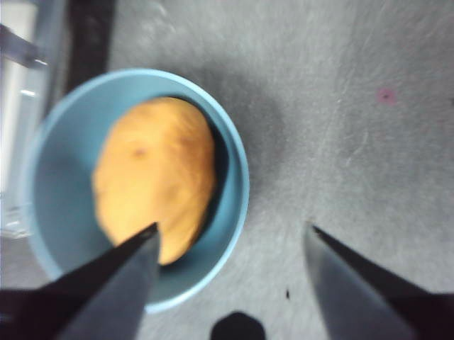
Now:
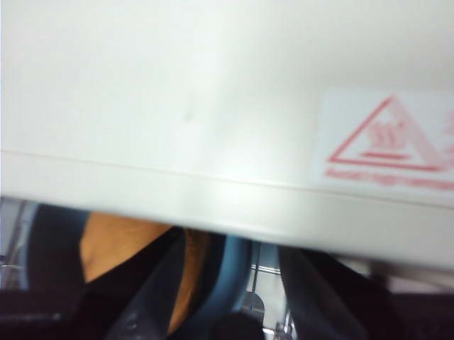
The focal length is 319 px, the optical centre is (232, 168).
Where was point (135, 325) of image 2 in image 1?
on the gripper
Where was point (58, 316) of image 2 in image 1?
on the gripper
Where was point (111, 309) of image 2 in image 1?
on the gripper
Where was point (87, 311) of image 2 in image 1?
on the gripper
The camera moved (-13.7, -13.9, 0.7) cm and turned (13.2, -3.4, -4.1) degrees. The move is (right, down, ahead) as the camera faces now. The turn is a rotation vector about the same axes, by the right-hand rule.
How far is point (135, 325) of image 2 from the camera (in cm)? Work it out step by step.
Match in image 1: it moves with the camera, so can't triangulate
Depth by eye ~ 8.0 cm
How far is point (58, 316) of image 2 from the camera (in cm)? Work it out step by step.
Match in image 1: it moves with the camera, so can't triangulate
Depth by eye ~ 5.3 cm
